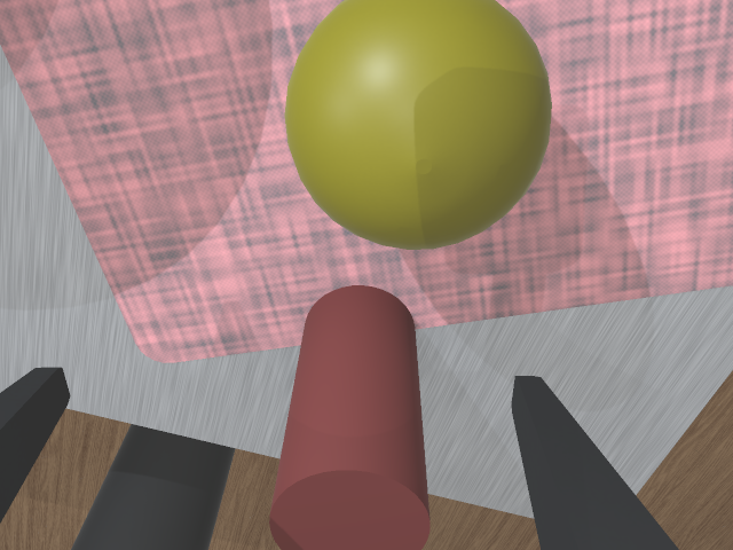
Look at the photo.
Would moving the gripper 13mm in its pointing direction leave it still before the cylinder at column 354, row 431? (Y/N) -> Y
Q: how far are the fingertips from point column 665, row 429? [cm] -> 19.7cm away.
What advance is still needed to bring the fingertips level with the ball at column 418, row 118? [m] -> Looks like 0.031m.
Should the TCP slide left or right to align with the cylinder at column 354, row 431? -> Right!
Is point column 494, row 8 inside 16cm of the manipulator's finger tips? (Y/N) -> Y
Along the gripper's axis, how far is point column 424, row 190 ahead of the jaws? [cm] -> 3.1cm ahead.
